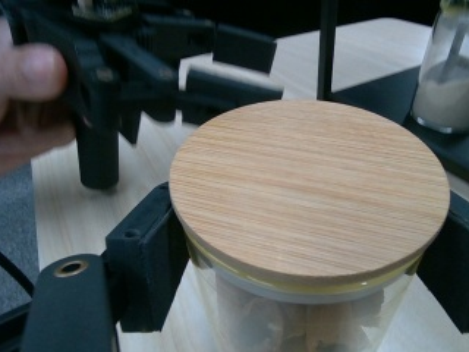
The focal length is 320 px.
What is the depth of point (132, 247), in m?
0.07
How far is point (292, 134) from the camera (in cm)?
9.5
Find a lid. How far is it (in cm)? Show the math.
Location: (309, 187)
Endpoints: (172, 196), (449, 196)
Apparent span = 449 - 172 = 277 px
True span ≈ 6.7 cm
Distance = focal length × true span / apparent span = 320 × 6.7 / 277 = 7.7 cm
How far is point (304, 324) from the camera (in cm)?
7.0
